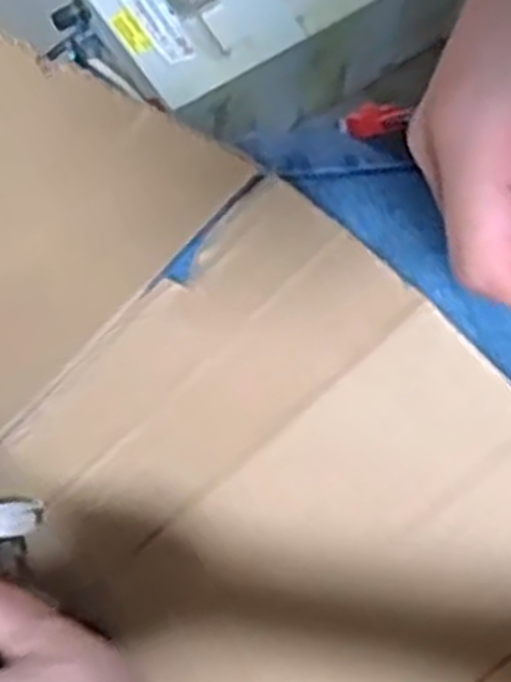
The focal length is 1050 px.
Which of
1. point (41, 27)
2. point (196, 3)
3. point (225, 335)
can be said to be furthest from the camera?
point (41, 27)

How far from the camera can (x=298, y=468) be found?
43.2cm

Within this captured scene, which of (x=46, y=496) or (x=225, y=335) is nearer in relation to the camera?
(x=225, y=335)

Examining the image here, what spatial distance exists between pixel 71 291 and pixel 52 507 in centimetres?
11.7

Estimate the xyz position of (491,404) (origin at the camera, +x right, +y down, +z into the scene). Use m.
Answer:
(0.089, 0.024, 0.408)

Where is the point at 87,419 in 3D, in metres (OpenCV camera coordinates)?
(-0.068, 0.032, 0.420)

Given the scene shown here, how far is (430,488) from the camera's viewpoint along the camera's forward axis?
16.62 inches

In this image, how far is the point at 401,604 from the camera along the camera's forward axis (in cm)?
43.7

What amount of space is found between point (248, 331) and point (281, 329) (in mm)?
12

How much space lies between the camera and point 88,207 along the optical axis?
34.7cm

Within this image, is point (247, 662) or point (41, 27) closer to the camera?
point (247, 662)

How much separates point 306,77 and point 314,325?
481 millimetres

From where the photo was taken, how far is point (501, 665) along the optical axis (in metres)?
0.42

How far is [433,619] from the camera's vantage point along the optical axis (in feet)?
1.42

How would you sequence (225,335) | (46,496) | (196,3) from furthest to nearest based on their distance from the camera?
(196,3)
(46,496)
(225,335)

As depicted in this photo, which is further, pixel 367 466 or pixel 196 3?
pixel 196 3

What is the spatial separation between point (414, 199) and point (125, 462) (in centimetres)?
16.0

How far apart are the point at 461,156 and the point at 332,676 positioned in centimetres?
26.8

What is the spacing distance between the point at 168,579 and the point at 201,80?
429 millimetres

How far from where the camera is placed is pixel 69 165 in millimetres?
332

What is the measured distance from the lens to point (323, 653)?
44.8 centimetres

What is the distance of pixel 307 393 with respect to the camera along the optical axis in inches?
16.46

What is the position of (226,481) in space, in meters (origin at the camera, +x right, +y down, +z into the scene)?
(-0.012, 0.058, 0.439)
